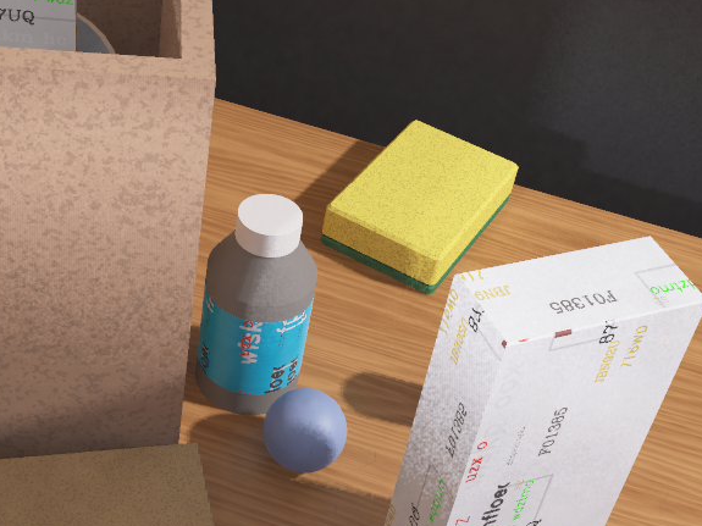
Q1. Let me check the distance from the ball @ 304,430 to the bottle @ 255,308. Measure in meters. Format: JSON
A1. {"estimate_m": 0.060}

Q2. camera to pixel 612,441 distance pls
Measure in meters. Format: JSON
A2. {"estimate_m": 0.510}

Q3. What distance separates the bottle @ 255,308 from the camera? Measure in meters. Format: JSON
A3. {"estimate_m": 0.592}

